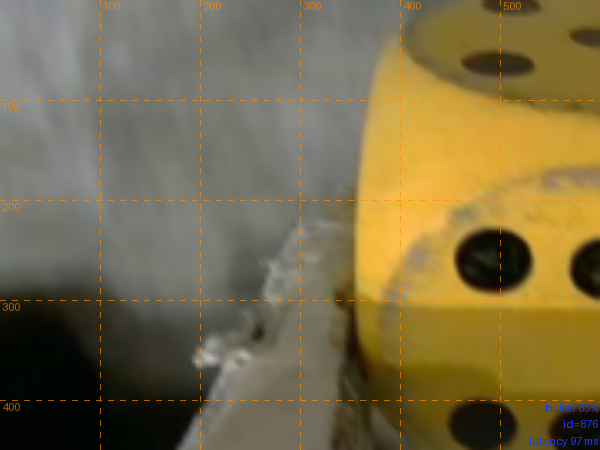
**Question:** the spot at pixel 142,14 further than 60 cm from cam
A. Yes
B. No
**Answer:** B

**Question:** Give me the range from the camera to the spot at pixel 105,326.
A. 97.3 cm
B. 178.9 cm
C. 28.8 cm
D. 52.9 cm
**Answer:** D

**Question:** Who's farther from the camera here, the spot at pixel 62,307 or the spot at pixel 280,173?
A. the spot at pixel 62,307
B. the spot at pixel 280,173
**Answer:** A

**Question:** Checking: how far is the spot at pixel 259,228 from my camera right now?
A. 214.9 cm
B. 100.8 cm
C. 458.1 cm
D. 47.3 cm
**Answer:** D

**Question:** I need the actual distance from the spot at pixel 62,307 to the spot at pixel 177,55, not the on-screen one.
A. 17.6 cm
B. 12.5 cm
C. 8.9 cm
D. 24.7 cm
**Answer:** A

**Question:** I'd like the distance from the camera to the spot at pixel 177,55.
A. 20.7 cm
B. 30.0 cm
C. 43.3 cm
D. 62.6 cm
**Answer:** C

